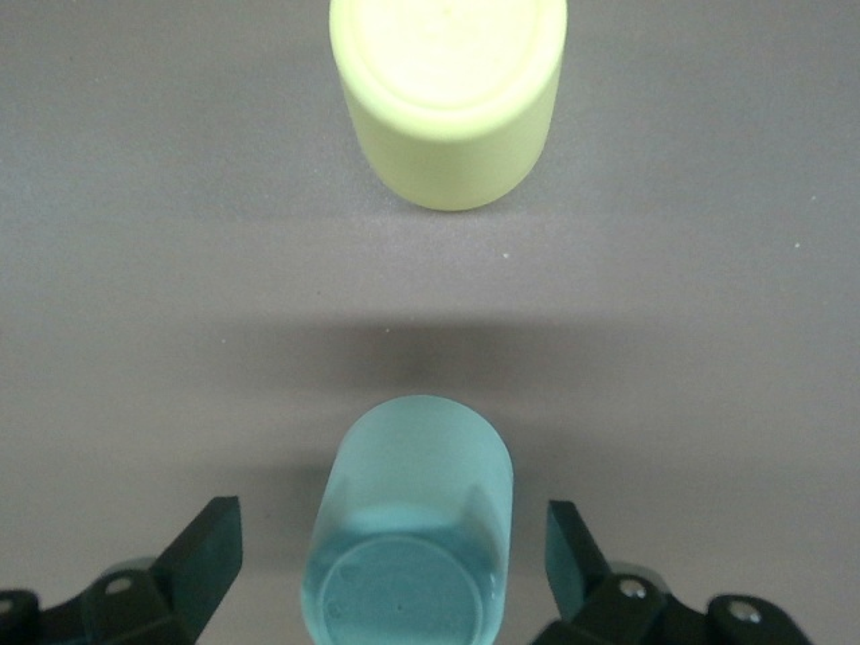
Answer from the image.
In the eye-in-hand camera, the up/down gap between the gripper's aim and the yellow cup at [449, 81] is 12.1 centimeters up.
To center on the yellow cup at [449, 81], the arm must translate right.
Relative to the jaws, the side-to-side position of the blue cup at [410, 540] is 0.5 centimeters to the right.
